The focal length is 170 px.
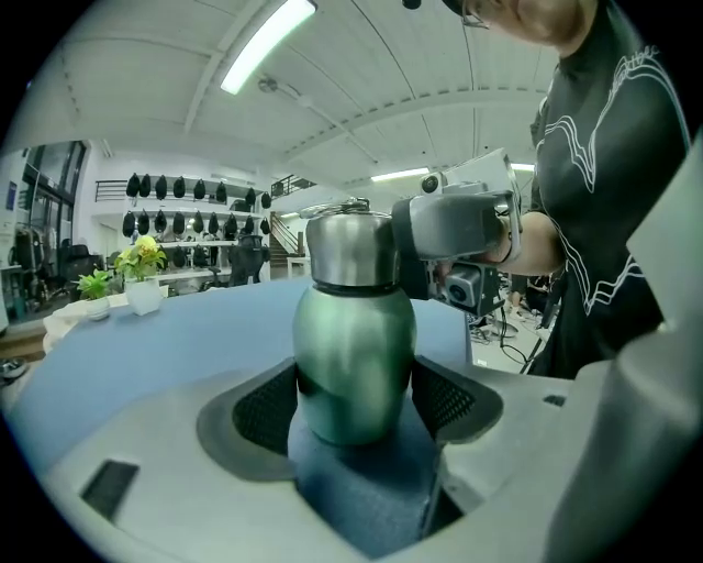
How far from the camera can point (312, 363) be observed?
0.07m

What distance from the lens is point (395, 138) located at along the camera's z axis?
225.3 centimetres

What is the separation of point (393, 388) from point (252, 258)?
2085 mm

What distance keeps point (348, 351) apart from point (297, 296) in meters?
0.40

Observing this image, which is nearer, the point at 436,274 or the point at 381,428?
the point at 381,428

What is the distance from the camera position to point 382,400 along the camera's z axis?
0.07m

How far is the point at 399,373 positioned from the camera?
2.80 inches

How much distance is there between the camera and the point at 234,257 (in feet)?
5.34

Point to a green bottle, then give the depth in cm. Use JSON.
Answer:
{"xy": [355, 353], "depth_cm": 6.5}

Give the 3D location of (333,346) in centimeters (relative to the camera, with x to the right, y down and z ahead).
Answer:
(-0.9, 2.9, 6.6)

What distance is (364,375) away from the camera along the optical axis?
0.215 ft

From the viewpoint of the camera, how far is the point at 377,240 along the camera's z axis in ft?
0.22

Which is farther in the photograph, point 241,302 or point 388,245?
point 241,302

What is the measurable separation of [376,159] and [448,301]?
3.82 metres

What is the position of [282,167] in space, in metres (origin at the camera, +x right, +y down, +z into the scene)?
(-1.472, -2.267, 2.887)

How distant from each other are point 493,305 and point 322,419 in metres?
0.17

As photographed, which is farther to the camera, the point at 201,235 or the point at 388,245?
the point at 201,235

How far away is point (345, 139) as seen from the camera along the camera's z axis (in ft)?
7.74
